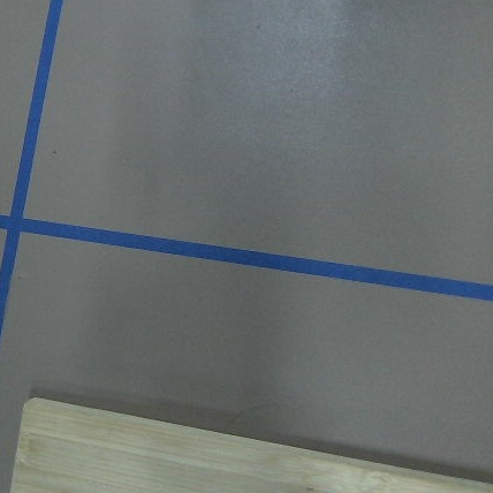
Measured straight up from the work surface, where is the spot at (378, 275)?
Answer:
Its height is 0.000m.
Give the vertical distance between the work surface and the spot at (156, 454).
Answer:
Its height is 0.018m.
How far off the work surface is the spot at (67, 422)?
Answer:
It's 0.017m up.
